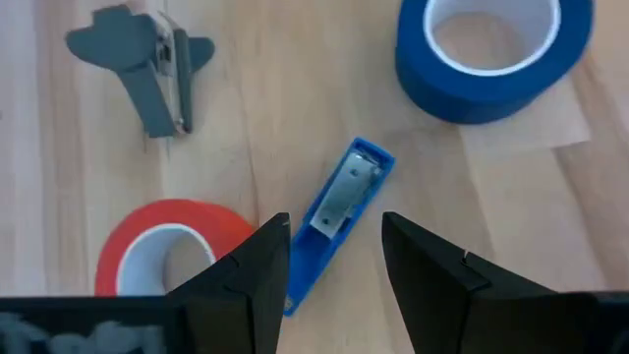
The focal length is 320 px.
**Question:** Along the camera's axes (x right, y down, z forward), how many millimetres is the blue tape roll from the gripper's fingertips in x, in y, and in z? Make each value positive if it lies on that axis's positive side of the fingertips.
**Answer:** 39, -44, -4

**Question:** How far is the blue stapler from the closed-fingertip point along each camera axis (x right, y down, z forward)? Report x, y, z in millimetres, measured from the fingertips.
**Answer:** 9, -21, 16

